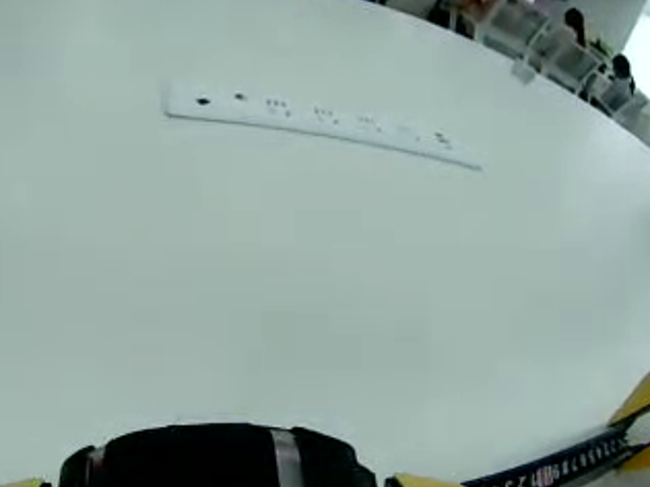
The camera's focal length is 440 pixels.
* **camera distance point column 450, row 15 minus point column 93, row 424:** 2.611 m
* **camera depth of point column 504, row 368:** 0.237 m
* **depth of point column 358, row 477:** 0.089 m
* **more distant: point column 112, row 5 or point column 597, row 199:** Point column 597, row 199
* **point column 106, row 100 camera range:** 0.284 m
* **dist point column 106, row 100 to point column 93, row 424:** 0.241 m
